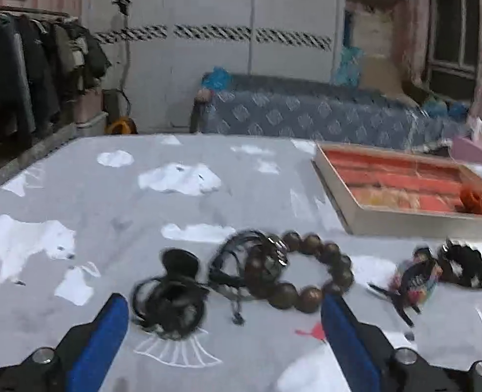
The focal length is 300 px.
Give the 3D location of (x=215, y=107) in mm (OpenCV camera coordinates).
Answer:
(-125, -464, 1531)

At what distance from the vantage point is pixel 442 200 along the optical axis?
407 millimetres

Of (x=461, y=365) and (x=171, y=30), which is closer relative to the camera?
(x=461, y=365)

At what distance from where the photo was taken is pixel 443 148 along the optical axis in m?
1.712

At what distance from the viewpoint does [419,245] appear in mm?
293

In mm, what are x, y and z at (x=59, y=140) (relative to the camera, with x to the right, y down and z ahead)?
(-1399, -445, 2022)

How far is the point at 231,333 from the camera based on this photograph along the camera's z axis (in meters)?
0.186

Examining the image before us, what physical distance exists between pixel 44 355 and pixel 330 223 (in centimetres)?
31.1

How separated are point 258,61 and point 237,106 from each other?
2.091 meters

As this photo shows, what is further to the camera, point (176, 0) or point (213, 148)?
point (176, 0)

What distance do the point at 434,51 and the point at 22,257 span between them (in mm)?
4130

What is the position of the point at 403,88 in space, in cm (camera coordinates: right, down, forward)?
(205.2, -135.9, 325.2)

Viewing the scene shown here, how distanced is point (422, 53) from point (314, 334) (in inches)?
149.34

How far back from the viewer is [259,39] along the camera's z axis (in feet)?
10.450

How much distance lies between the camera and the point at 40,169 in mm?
388

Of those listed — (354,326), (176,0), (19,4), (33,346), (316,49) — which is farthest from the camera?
(316,49)

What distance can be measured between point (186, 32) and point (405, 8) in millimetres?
2778

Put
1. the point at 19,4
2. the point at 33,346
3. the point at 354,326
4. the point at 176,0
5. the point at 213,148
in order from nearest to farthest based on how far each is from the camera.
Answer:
the point at 354,326 < the point at 33,346 < the point at 213,148 < the point at 19,4 < the point at 176,0

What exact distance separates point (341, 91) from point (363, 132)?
171.3 cm

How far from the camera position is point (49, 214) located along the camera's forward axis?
0.296 m

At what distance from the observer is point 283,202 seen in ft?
1.203

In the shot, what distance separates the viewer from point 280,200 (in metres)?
0.372
